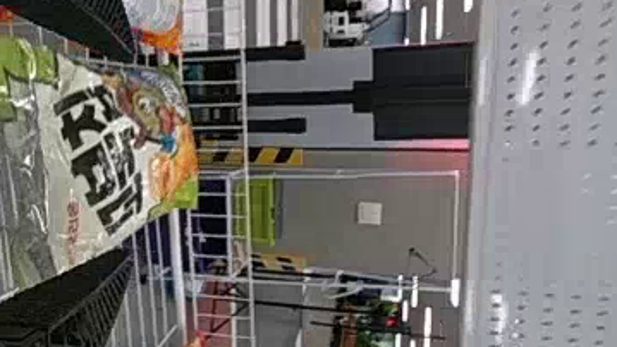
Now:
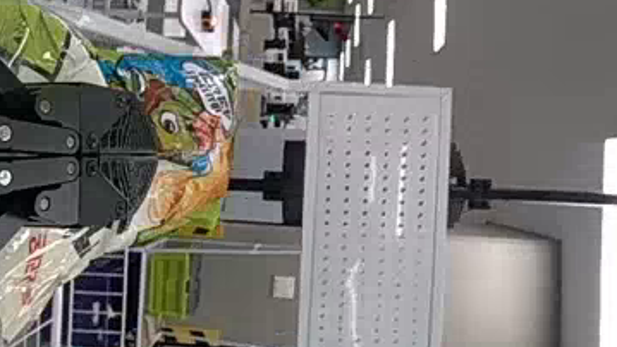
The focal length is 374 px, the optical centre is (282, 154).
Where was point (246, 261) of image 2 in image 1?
[329, 188]
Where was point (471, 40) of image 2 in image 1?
out of view
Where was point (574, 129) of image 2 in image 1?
out of view
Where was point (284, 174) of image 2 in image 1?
[374, 84]
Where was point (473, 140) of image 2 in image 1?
hidden
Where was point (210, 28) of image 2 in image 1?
out of view
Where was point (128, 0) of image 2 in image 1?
out of view
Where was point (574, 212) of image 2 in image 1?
out of view
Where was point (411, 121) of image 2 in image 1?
out of view
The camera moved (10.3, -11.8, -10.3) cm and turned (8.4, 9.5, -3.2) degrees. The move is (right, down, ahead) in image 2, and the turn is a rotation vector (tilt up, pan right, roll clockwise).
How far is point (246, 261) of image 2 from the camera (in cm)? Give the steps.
In image 1: (329, 188)
Lens distortion: small
With the camera's turn undone = (329, 188) rotated by (-8.4, -9.5, 3.2) degrees = (263, 245)
Shift in x = 263 - 246 = 17 px
Pixels from centre = 263 - 282 = -19 px
Depth = (focal length × move right - pixels from centre × move ahead) / shift = (374 × 10.3 - (-19) × (-10.3)) / 17 = (3852.2 - 195.7) / 17 = 3656.5 / 17 = 215.1 cm
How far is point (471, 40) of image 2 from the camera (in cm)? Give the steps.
In image 1: out of view, so can't triangulate
Depth ≈ 337.2 cm
